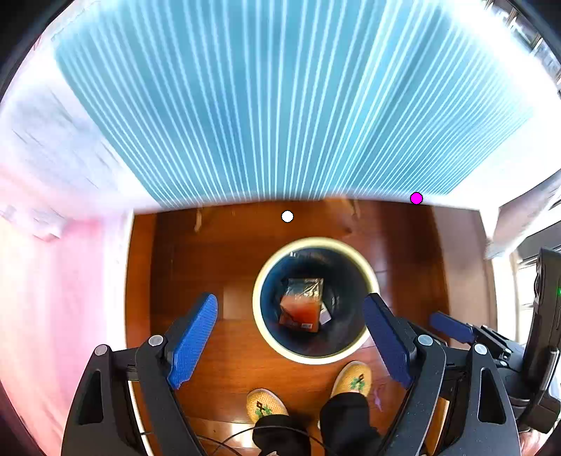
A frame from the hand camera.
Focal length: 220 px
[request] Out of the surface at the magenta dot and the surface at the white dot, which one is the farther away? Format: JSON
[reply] {"value": "surface at the white dot"}
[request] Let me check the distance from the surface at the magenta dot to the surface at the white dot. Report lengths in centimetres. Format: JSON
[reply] {"value_cm": 54}
